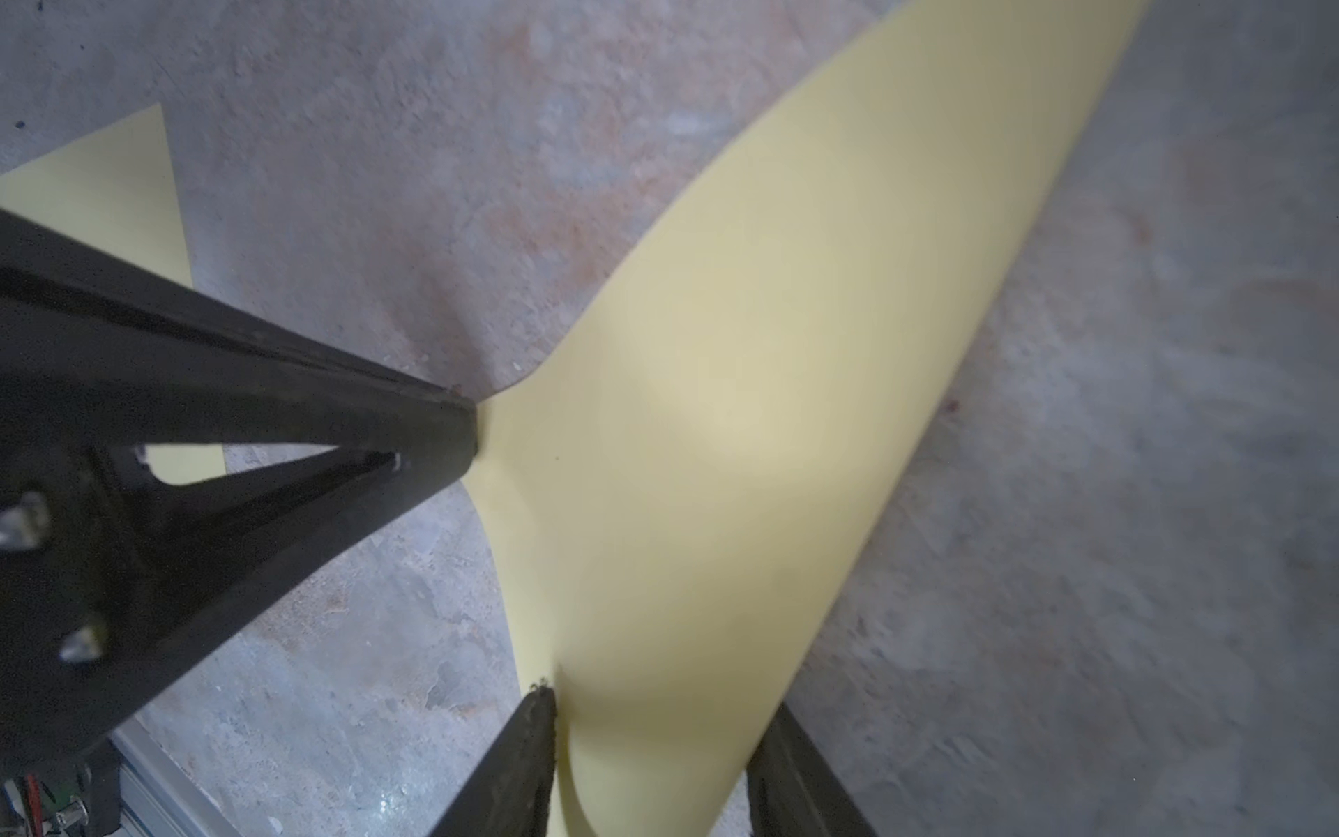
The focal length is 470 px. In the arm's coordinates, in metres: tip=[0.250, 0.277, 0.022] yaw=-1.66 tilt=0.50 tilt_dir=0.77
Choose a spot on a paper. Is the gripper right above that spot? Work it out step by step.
Paper: at (100, 193)
Going straight down, the gripper lands at: (671, 677)
Offset right in the image ≈ -0.210 m
Offset up in the image ≈ 0.121 m
Image right, in the arm's axes = (cos(yaw), sin(yaw)) = (cos(-1.66), sin(-1.66)) = (-0.089, -0.996)
Image up, in the arm's axes = (-sin(yaw), cos(yaw)) = (0.996, -0.089)
Move = offset right * image right + offset up * image up = -0.210 * (-0.089, -0.996) + 0.121 * (0.996, -0.089) = (0.139, 0.198) m
Goal = tip + move = (0.250, 0.277) + (0.139, 0.198) = (0.389, 0.475) m
Distance to move = sqrt(0.139^2 + 0.198^2) = 0.242 m
Lined up (within 0.02 m)? 0.242 >= 0.02, so no
